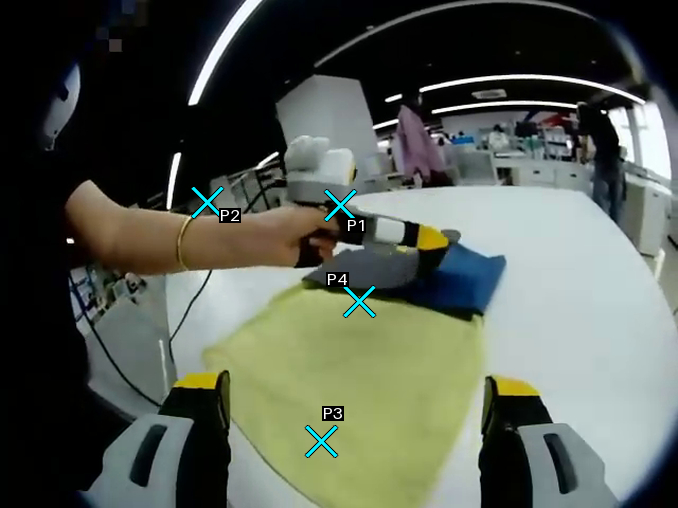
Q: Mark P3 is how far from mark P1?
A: Approximately 8.4 inches.
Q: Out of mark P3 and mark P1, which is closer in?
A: Mark P3.
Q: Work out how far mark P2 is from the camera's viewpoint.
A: Approximately 174.5 inches.
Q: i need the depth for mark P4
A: Approximately 12.8 inches.
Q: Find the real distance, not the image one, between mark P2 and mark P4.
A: Approximately 223.4 inches.
